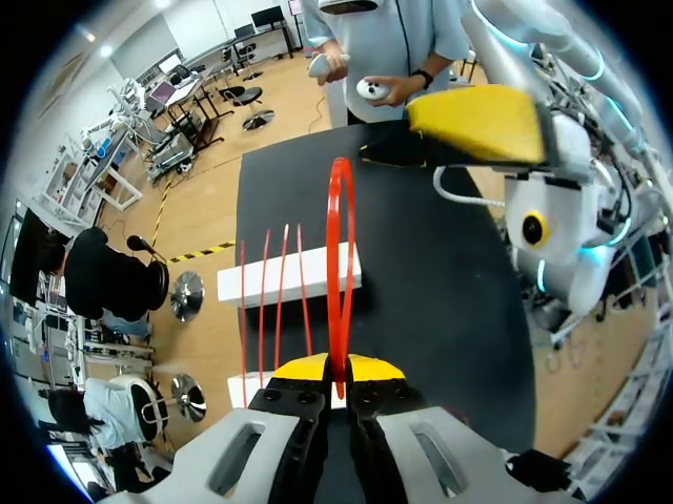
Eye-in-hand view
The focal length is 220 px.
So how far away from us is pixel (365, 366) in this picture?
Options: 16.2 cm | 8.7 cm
8.7 cm
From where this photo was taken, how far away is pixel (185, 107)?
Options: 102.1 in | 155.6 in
102.1 in
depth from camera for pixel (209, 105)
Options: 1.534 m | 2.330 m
2.330 m
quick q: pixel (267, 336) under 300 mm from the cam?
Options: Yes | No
No
